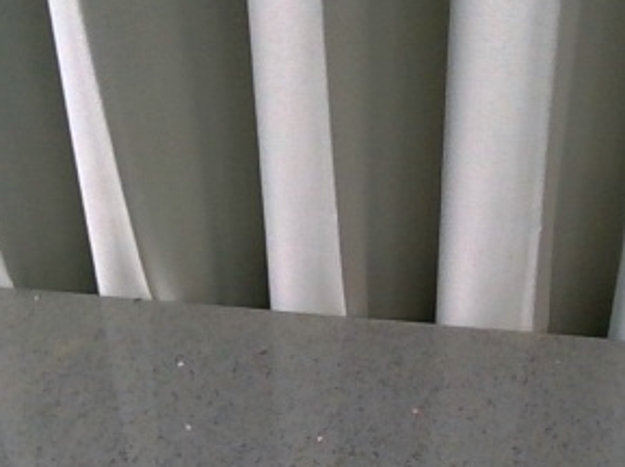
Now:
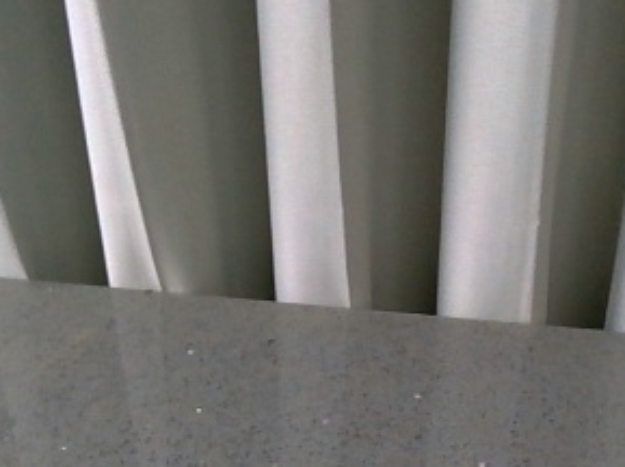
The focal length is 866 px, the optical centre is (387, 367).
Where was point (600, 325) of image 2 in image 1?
[604, 333]
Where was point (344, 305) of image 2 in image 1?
[340, 314]
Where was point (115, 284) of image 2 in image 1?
[104, 292]
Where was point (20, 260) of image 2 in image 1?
[6, 267]
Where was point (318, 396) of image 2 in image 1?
[313, 411]
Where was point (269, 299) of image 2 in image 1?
[262, 307]
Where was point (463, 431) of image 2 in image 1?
[463, 448]
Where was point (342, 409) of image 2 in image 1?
[338, 425]
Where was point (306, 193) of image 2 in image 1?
[299, 199]
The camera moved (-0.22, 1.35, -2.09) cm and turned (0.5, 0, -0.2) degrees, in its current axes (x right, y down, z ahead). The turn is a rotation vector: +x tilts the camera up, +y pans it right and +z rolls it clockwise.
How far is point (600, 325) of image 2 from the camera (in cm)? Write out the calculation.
Match in image 1: (604, 333)
Lens distortion: small
With the camera's turn undone = (604, 333) rotated by (-0.5, 0, 0.2) degrees = (604, 341)
Shift in y = 341 - 325 = 16 px
Pixels from centre = 341 - 367 = -26 px
Depth = (focal length * move down - pixels from centre * move ahead) / shift = (866 * 1.35 - (-26) * (-2.09)) / 16 = (1169.1 - 54.34) / 16 = 1114.76 / 16 = 69.7 cm
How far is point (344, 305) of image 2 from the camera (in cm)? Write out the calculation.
Match in image 1: (340, 314)
Lens distortion: small
With the camera's turn undone = (340, 314) rotated by (-0.5, 0, 0.2) degrees = (340, 321)
Shift in y = 321 - 305 = 16 px
Pixels from centre = 321 - 367 = -46 px
Depth = (focal length * move down - pixels from centre * move ahead) / shift = (866 * 1.35 - (-46) * (-2.09)) / 16 = (1169.1 - 96.14) / 16 = 1072.96 / 16 = 67.1 cm
